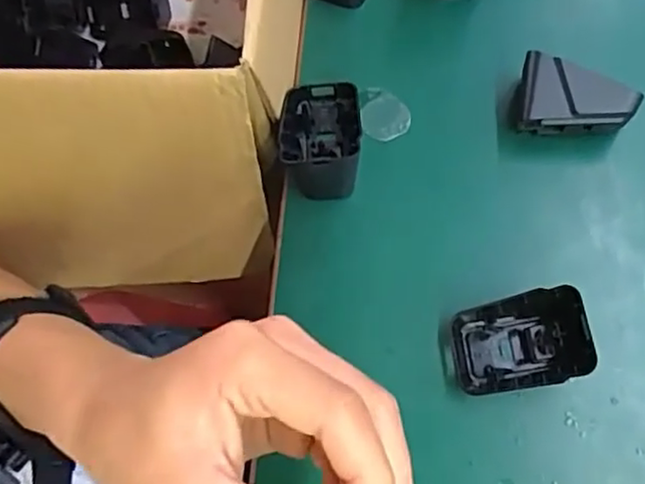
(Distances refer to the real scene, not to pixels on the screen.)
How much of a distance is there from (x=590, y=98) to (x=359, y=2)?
16.6cm

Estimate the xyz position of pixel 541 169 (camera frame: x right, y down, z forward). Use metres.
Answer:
(0.131, -0.043, 0.366)

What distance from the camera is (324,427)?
0.658 feet

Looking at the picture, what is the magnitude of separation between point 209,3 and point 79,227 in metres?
0.287

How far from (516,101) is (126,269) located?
0.901 feet

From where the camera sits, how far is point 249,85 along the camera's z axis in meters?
0.331

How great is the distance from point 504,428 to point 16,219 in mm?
301

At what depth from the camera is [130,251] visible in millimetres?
428

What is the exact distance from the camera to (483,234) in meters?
0.363

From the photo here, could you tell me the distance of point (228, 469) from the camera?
0.734ft

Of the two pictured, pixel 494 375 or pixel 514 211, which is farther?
pixel 514 211

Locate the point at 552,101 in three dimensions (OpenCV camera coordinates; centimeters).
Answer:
(12.7, -7.8, 33.8)

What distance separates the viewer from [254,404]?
0.696ft

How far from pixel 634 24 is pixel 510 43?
8.5 cm

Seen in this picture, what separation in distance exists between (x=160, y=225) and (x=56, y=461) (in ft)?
0.490

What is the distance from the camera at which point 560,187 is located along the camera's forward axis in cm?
36.0

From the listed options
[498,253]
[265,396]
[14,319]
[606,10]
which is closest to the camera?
[265,396]

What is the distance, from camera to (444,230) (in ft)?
1.204

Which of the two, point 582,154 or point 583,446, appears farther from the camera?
point 582,154

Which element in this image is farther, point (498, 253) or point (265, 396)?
point (498, 253)

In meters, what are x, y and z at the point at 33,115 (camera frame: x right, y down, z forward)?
(-0.139, -0.063, 0.333)

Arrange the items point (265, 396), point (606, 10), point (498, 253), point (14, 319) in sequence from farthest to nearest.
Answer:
point (606, 10) > point (498, 253) > point (14, 319) > point (265, 396)

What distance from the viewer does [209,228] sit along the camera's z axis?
397 millimetres
